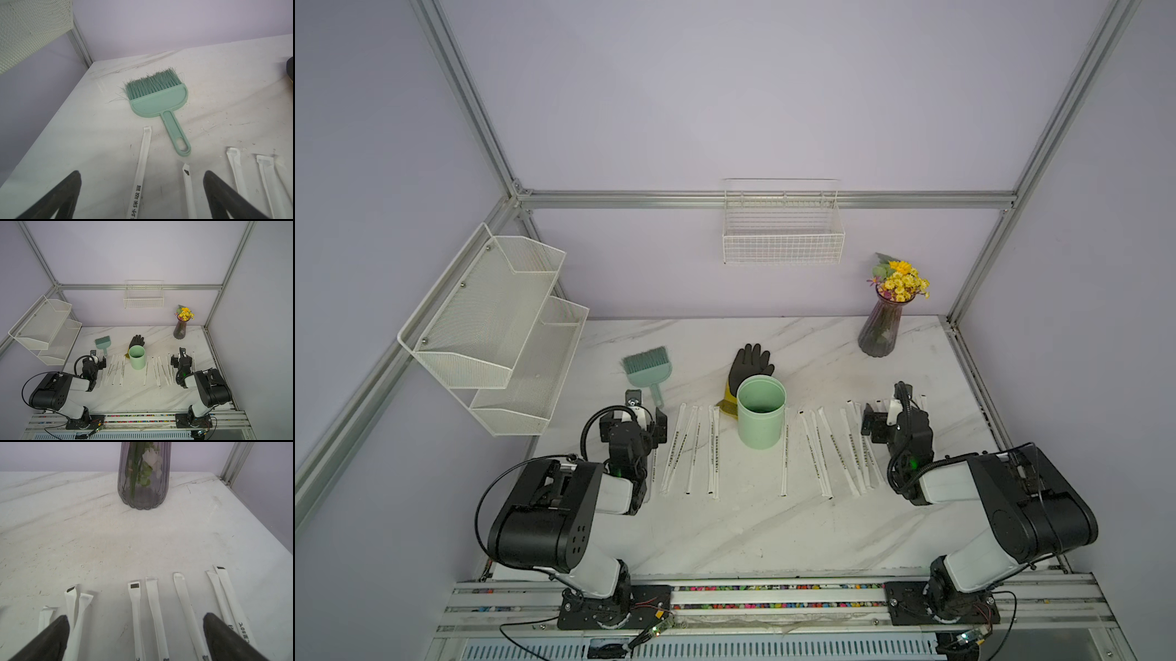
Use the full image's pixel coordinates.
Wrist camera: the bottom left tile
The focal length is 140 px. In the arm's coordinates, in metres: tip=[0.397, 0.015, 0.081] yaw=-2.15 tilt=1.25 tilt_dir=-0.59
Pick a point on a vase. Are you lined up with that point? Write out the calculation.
Vase: at (143, 483)
Where the gripper would land if lowered straight down: (132, 645)
Gap right in the picture ≈ 0.013 m
Gap up in the picture ≈ 0.212 m
Picture right, in the arm's axes = (cos(yaw), sin(yaw)) = (cos(-2.15), sin(-2.15)) = (-0.547, -0.837)
Picture up, in the arm's axes = (-sin(yaw), cos(yaw)) = (0.837, -0.547)
Move = gap right · picture right + gap up · picture up = 0.013 · (-0.547, -0.837) + 0.212 · (0.837, -0.547) = (0.170, -0.127) m
Target = tip + move = (0.397, 0.015) + (0.170, -0.127) = (0.567, -0.112) m
Distance to move = √(0.170² + (-0.127)²) = 0.212 m
Lined up (within 0.02 m)? 0.212 ≥ 0.02, so no
